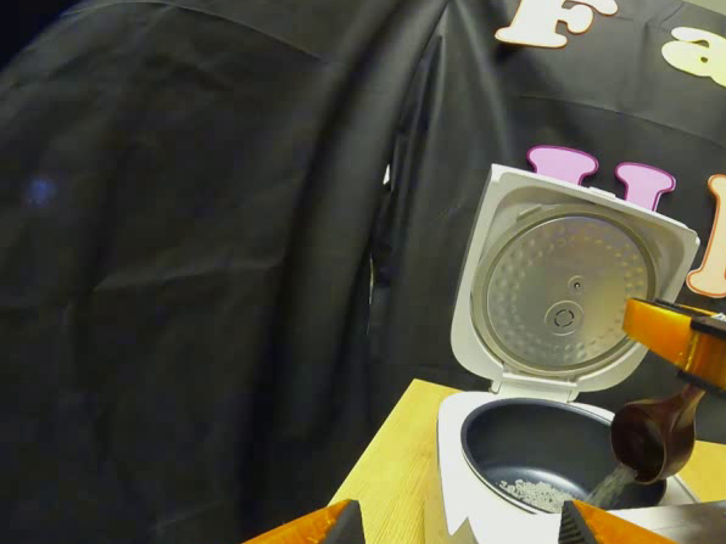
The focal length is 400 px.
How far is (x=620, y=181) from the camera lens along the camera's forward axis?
2.075 ft

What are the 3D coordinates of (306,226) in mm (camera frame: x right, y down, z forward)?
(-95, -85, 638)

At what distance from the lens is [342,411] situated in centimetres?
79.8

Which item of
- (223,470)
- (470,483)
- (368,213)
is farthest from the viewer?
(368,213)

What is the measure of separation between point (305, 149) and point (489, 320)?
0.396 m

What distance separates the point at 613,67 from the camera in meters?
0.608

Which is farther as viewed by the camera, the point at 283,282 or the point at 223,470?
the point at 283,282

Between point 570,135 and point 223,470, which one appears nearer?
point 223,470

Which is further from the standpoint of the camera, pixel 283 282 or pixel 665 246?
pixel 283 282

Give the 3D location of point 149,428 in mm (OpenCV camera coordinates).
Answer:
(-278, 192, 394)

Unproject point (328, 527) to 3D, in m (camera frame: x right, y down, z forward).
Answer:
(-0.018, 0.095, 0.106)

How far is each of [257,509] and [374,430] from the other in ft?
1.127

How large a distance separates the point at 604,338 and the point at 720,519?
0.810 feet

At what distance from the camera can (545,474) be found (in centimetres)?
34.1

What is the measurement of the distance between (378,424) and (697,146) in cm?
97.1

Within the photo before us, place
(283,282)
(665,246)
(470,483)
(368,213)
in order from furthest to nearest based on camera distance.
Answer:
(368,213), (283,282), (665,246), (470,483)

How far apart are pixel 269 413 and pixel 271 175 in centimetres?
45.1

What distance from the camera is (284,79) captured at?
485 mm

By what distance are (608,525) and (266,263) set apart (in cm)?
52.1

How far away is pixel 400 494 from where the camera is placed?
1.175ft

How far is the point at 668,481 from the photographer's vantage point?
7.93 inches

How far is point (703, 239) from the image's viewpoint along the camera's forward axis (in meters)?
0.538

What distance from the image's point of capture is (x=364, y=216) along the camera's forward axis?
0.733 m
